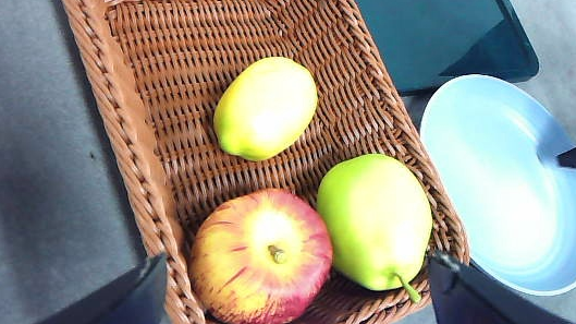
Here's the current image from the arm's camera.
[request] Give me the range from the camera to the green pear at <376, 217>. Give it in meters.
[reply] About 0.280 m from the camera.
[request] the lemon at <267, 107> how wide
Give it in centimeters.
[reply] That'd be about 5.4 cm.
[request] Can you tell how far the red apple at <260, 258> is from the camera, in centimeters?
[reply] About 24.1 cm.
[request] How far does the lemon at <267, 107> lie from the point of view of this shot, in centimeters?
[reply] Depth: 29.8 cm.
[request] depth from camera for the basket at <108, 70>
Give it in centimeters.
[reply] Roughly 26.1 cm from the viewpoint.
